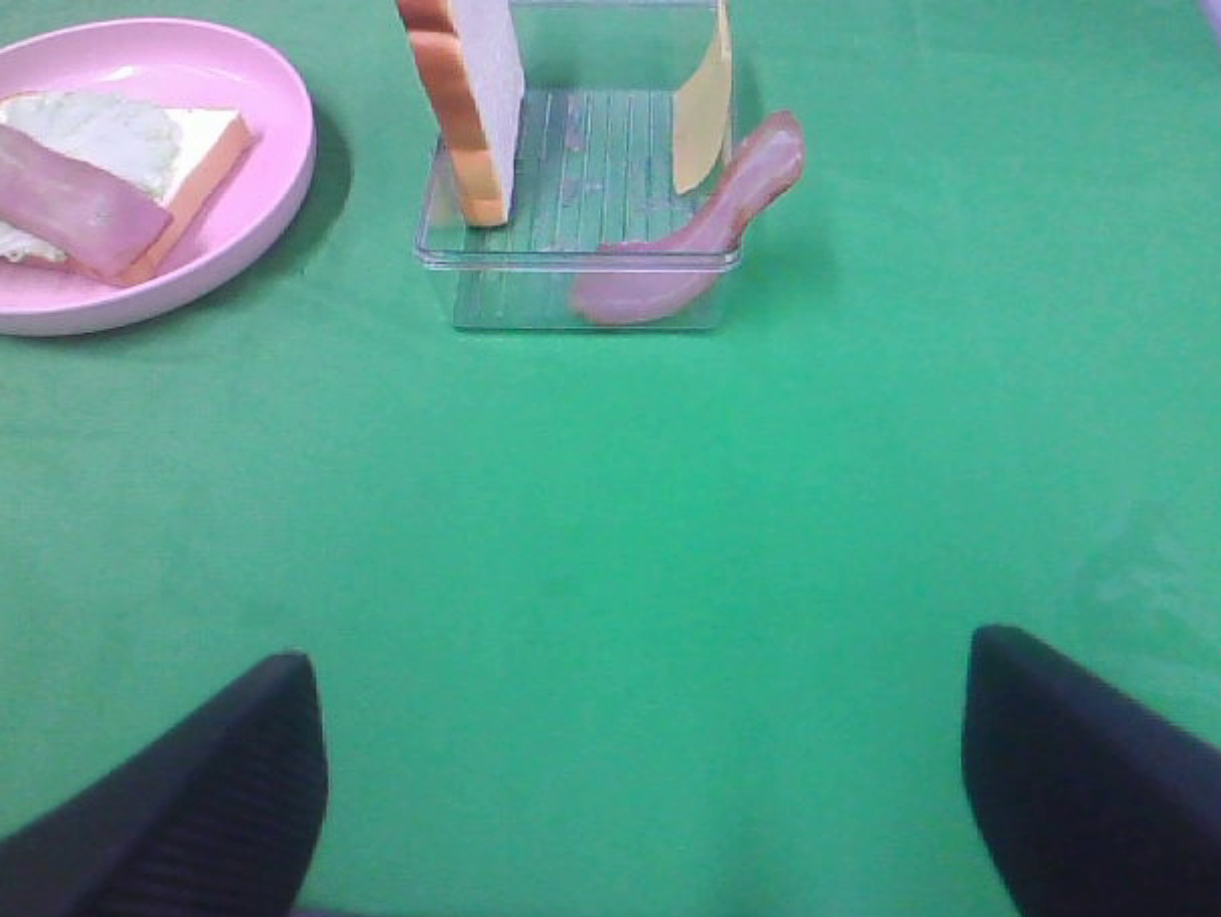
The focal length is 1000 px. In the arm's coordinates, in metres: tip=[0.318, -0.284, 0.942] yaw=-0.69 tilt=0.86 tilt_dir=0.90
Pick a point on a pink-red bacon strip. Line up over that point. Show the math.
Pink-red bacon strip: at (39, 190)
Where the gripper would land: (630, 887)
Gap right in the picture ≈ -0.252 m
Gap up in the picture ≈ 0.278 m
Picture right, in the arm's axes = (cos(yaw), sin(yaw)) = (cos(-0.69), sin(-0.69)) = (0.771, -0.637)
Picture up, in the arm's axes = (-sin(yaw), cos(yaw)) = (0.637, 0.771)
Move = gap right × picture right + gap up × picture up = -0.252 × (0.771, -0.637) + 0.278 × (0.637, 0.771) = (-0.017, 0.375) m
Target = tip + move = (0.318, -0.284) + (-0.017, 0.375) = (0.301, 0.091) m
Length of the move = √((-0.017)² + 0.375²) = 0.375 m
Lined up before the move (within 0.02 m)? 0.375 ≥ 0.02, so no
